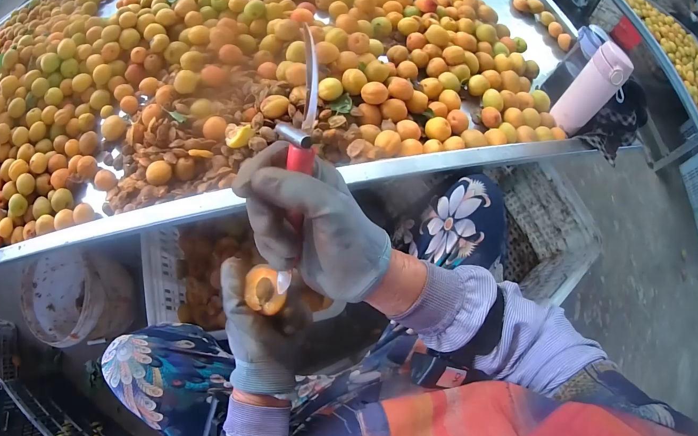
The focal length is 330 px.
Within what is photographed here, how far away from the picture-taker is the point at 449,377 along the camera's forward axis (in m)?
0.26

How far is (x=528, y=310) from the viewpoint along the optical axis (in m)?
0.26

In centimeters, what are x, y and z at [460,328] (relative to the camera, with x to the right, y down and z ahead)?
(9.3, 8.9, 24.7)

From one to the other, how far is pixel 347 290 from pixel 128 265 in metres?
0.66

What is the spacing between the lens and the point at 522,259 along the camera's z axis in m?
0.86

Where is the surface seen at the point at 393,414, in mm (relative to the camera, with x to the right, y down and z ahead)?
(43, 165, 240)

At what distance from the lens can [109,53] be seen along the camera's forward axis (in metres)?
0.42

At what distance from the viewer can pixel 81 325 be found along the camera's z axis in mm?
494

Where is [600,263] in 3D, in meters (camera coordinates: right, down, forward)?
(0.913, 0.145, 0.904)

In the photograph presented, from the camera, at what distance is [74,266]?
0.69 m

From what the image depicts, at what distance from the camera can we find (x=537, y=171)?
0.72 m

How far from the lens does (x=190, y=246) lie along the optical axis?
0.62m

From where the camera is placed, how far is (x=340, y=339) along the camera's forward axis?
754 mm
